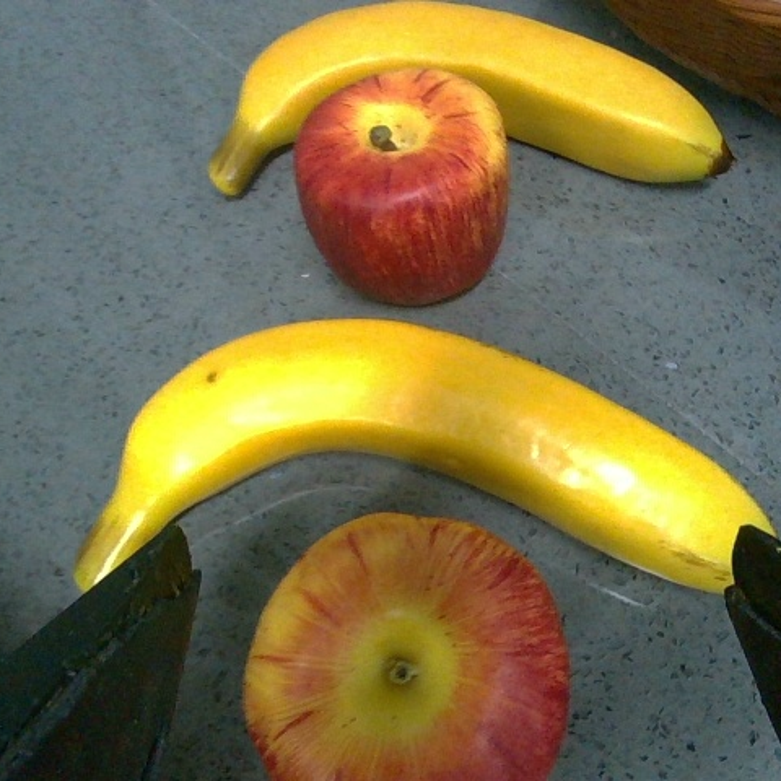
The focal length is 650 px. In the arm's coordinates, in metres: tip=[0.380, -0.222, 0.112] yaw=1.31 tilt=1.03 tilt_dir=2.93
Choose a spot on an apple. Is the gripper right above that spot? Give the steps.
Apple: at (407, 659)
Going straight down, the gripper lands at: (443, 585)
Error right in the image ≈ -0.008 m
Error up in the image ≈ -0.013 m
Image right, in the arm's axes = (cos(yaw), sin(yaw)) = (cos(1.31), sin(1.31)) = (0.258, 0.966)
Image up, in the arm's axes = (-sin(yaw), cos(yaw)) = (-0.966, 0.258)
Move = error right × image right + error up × image up = -0.008 × (0.258, 0.966) + (-0.013) × (-0.966, 0.258) = (0.010, -0.011) m
Goal = tip + move = (0.380, -0.222) + (0.010, -0.011) = (0.390, -0.233) m
Distance to move = √(0.010² + (-0.011)²) = 0.015 m
Lined up (within 0.02 m)? 0.015 < 0.02, so yes
